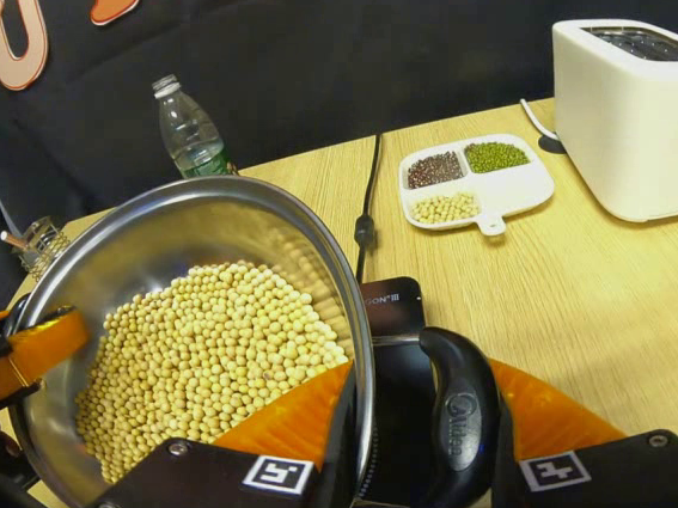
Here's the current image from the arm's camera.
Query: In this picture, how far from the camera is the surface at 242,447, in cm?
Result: The camera is 9.1 cm from the surface at 242,447.
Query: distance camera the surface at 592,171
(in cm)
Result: 27.4 cm or so.
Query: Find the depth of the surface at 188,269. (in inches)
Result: It's about 10.1 in away.
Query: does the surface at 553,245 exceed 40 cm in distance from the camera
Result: No
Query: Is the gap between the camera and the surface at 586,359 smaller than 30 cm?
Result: Yes
